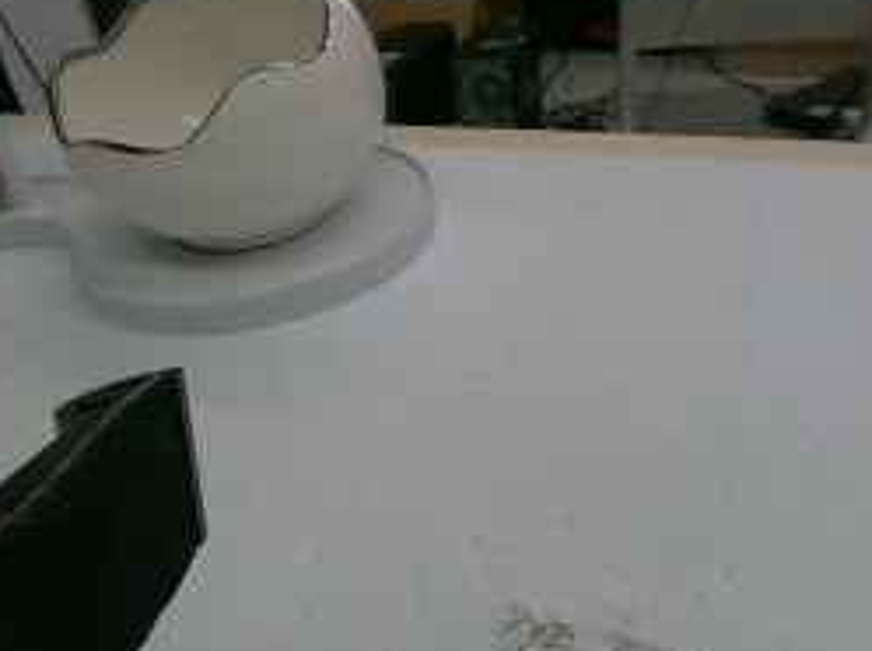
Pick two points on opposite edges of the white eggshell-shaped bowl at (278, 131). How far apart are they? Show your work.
Real size ≈ 12.4 cm
Opposite edges: (73, 167), (375, 56)
Size in pixels = √((375 − 73)² + (167 − 56)²) = 322 px
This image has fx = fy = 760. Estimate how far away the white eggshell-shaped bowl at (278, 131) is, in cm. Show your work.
Distance = focal length × real size / size in pixels = 760 × 12.4 / 322 = 29.3 cm
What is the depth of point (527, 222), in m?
0.350
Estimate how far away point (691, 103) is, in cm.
224.0
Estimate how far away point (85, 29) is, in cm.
196.3
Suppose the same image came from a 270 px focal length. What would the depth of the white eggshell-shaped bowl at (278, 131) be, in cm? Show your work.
Distance = focal length × real size / size in pixels = 270 × 12.4 / 322 = 10.4 cm
